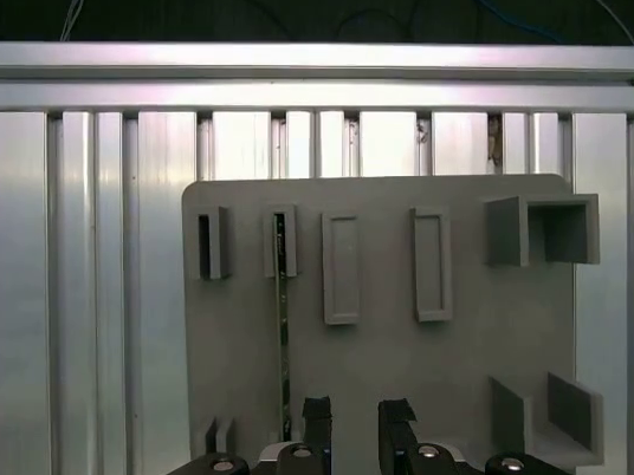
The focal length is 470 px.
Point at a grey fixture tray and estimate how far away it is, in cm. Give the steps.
Pixel: (413, 306)
Opposite edges: (188, 349), (572, 341)
Apparent span = sqrt((572 - 188)^2 + (349 - 341)^2) = 384 px
Actual span ≈ 20.6 cm
Distance from the camera = focal length * actual span / apparent span = 470 * 20.6 / 384 = 25.2 cm
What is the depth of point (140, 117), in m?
0.251
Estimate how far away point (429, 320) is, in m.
0.248
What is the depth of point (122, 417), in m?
0.250
